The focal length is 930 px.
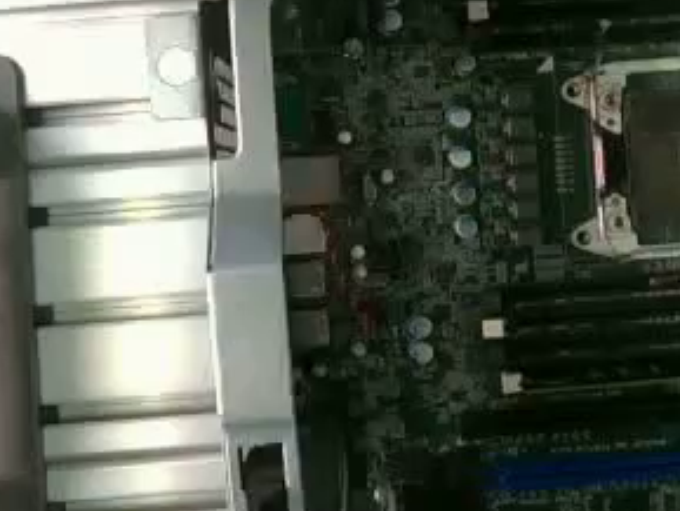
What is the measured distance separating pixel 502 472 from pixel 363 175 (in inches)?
4.93

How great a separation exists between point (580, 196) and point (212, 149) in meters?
0.18

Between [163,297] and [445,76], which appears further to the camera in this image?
[163,297]

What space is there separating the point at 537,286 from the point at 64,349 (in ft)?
0.62

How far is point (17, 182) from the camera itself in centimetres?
37.1

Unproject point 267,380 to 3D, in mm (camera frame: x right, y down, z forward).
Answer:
(-16, 27, 205)

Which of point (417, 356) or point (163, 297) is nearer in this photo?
point (417, 356)

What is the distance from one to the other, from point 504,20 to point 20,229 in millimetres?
206

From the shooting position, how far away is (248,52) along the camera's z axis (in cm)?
21.5

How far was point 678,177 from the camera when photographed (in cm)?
34.6

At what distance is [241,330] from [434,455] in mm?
176

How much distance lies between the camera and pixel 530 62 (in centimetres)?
34.6

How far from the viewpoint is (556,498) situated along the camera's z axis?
35.9cm

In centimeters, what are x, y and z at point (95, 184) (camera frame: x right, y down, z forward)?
(-9.7, -2.8, 37.3)

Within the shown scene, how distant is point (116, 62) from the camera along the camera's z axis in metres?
0.37

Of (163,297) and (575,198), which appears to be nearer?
(575,198)

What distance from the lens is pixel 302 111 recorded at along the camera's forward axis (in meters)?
0.35

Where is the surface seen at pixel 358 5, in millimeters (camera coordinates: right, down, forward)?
(7, -94, 346)

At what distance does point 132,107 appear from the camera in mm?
369

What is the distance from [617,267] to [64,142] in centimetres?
22.2

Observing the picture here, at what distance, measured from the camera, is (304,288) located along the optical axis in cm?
33.9
